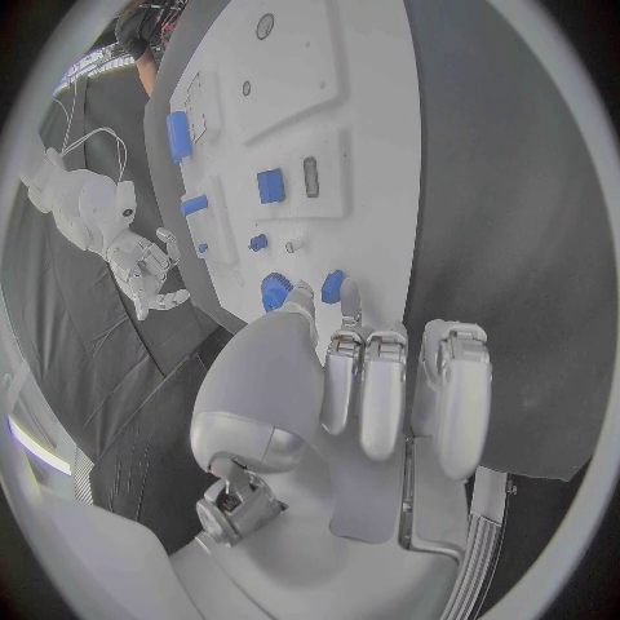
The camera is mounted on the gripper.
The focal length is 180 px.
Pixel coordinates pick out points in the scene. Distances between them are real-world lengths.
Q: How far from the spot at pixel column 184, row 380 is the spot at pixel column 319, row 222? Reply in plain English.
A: About 1236mm apart.
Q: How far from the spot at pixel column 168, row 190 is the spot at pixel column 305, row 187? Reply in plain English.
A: About 488mm apart.
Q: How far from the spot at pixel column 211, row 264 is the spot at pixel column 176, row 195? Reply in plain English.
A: About 198mm apart.
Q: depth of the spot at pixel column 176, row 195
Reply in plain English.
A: Depth: 322mm.
